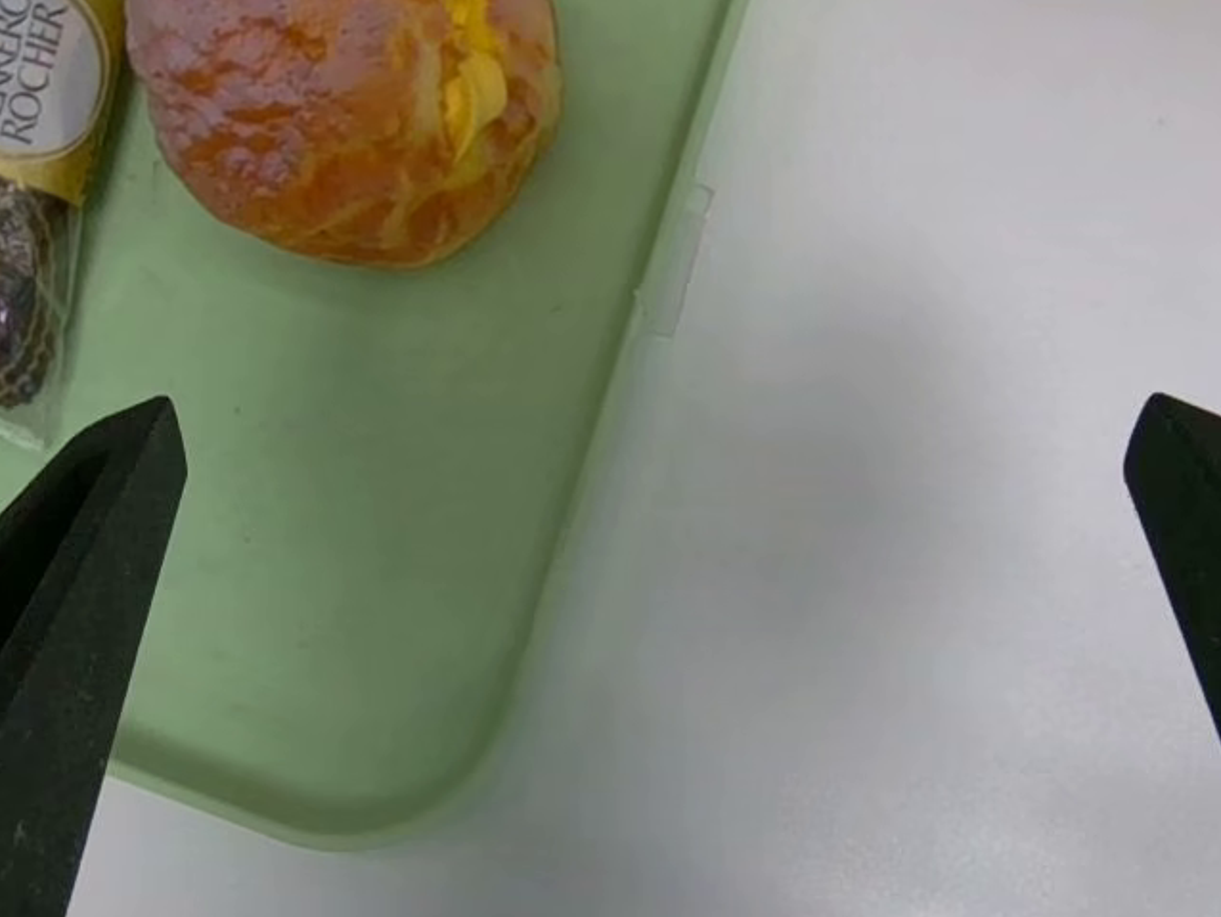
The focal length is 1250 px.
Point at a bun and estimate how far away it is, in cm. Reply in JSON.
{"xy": [343, 43], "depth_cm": 19.4}
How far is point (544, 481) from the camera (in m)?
0.24
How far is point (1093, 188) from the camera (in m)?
0.23
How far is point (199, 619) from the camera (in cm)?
24.3
